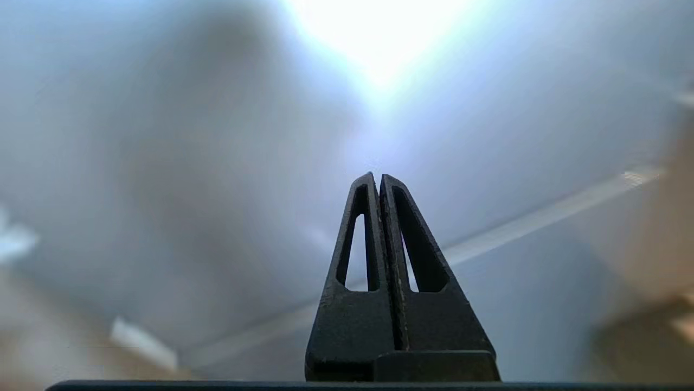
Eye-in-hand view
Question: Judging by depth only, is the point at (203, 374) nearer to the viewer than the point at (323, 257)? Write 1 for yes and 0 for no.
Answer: 0

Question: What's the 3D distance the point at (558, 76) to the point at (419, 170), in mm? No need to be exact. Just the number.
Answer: 142

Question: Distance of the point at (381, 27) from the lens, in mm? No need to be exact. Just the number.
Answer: 244

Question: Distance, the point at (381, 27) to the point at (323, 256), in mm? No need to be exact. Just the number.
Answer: 224

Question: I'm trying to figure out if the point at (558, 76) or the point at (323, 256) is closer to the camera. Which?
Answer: point at (558, 76)

